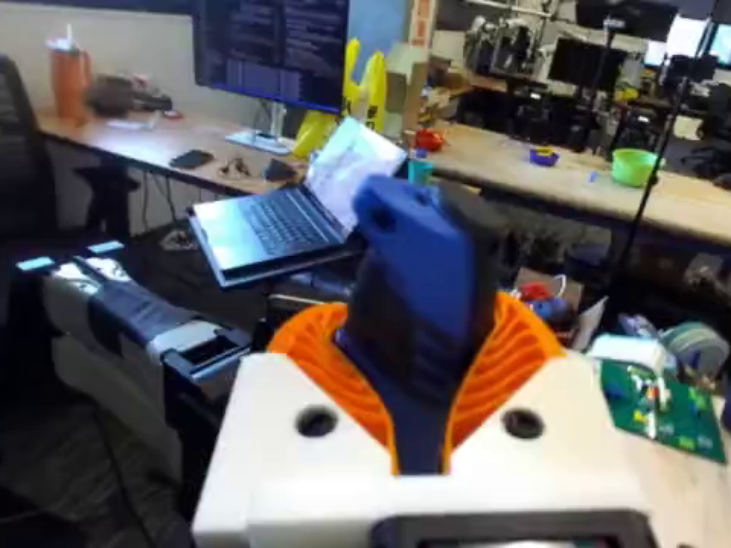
The real-world distance between the spot at (x=55, y=151) and the spot at (x=49, y=390) is approximately 82 cm.
In the comparison between the spot at (x=140, y=210) and the spot at (x=140, y=472), the closer to the camera is the spot at (x=140, y=472).
The vector from the spot at (x=26, y=420) to the spot at (x=486, y=178) has a length of 173 cm.
Along the camera's viewing axis, the spot at (x=55, y=151) is 200 cm out.
From the viewpoint of this photo, the spot at (x=26, y=420) is 179 cm away.
Measured in 3D, the distance from the spot at (x=140, y=472) to the spot at (x=140, y=210) is 159 cm.
The picture puts the spot at (x=486, y=178) at a depth of 208 cm.
